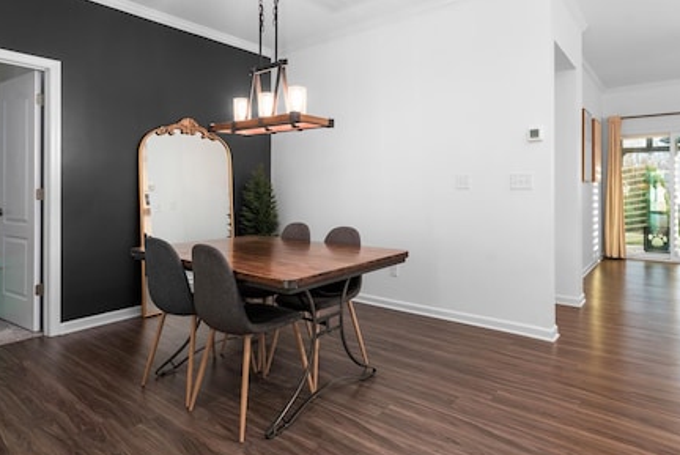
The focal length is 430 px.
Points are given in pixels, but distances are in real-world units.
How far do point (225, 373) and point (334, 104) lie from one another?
288 cm

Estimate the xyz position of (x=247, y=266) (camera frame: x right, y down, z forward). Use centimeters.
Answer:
(-47, 20, 237)

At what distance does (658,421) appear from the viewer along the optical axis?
211cm

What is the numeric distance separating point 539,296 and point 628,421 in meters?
1.22

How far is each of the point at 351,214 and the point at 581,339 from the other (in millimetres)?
2406

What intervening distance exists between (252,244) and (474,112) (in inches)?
83.4

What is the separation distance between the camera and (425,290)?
3972 millimetres

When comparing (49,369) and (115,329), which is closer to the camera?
(49,369)

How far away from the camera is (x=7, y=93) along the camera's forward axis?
13.2ft

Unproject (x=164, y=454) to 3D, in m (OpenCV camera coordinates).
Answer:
(-0.76, 0.99, 2.12)

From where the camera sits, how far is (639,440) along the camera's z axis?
1.97m

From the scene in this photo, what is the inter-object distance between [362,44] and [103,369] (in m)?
3.52

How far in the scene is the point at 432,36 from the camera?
3.68m

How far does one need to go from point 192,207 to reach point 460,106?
9.49ft

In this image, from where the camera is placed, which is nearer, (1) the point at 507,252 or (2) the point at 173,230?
(1) the point at 507,252

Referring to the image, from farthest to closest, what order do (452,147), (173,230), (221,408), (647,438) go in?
(173,230) → (452,147) → (221,408) → (647,438)

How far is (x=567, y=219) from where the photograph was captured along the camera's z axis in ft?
13.5

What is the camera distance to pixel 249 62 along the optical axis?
501 centimetres

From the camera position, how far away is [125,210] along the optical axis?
415 centimetres

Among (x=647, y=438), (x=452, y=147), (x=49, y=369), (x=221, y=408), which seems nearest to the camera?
(x=647, y=438)

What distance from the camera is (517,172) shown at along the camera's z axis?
129 inches

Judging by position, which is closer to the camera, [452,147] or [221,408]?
[221,408]

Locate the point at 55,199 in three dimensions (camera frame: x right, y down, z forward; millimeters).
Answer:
(-2261, -256, 3704)
